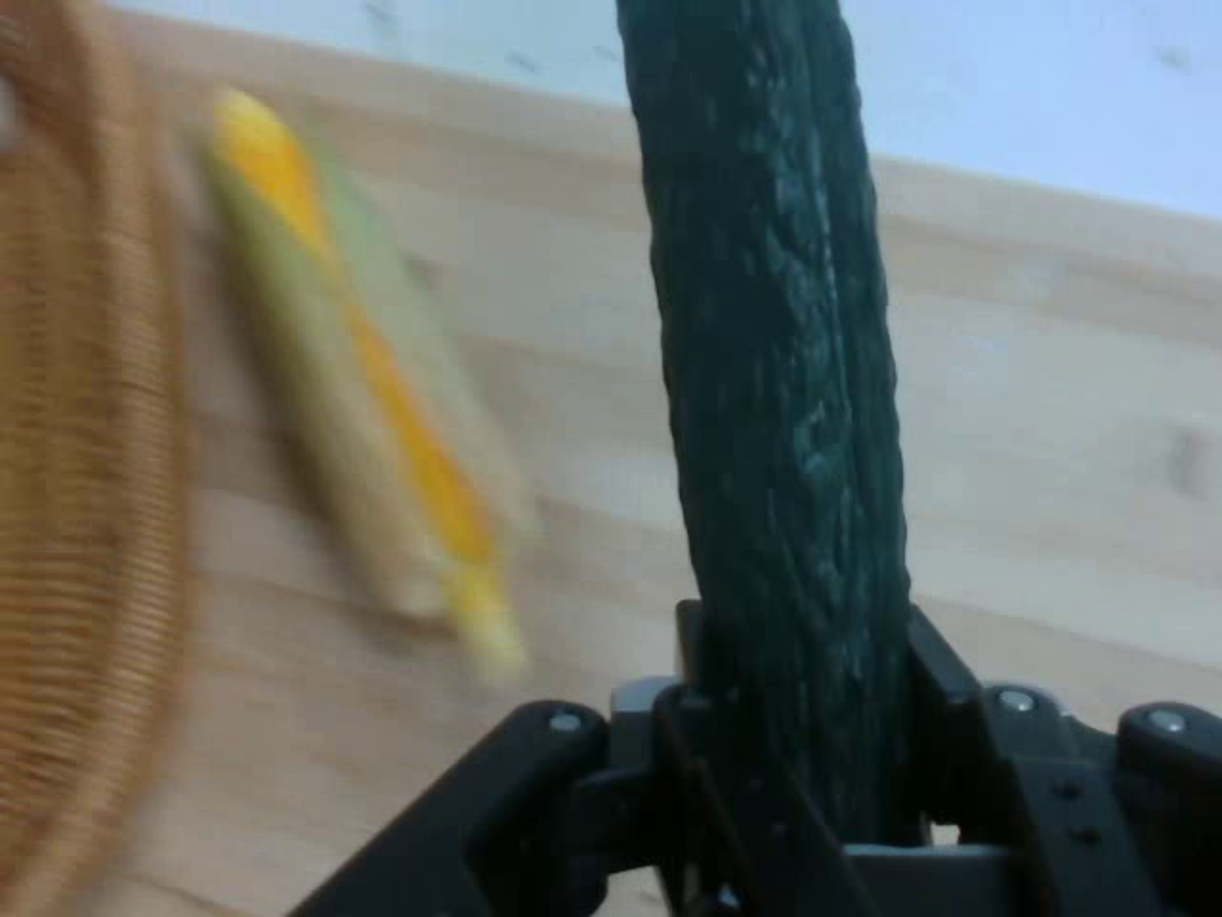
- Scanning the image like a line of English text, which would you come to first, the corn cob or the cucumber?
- the corn cob
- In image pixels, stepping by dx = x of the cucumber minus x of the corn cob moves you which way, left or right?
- right
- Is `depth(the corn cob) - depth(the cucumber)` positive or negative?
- positive
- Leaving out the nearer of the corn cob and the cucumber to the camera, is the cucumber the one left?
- no
